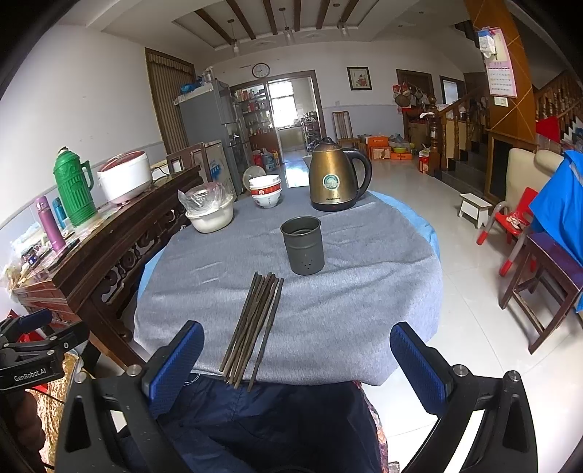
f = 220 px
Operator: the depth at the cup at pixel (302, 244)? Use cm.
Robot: I'd say 42.8 cm.
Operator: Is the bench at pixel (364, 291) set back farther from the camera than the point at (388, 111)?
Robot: no
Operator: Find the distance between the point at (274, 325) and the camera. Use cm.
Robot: Roughly 37.3 cm.
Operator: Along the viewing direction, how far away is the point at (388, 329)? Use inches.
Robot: Somewhere near 12.6 in.
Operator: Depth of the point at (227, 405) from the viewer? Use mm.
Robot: The point at (227, 405) sits about 271 mm away.
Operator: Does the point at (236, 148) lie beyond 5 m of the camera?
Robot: no
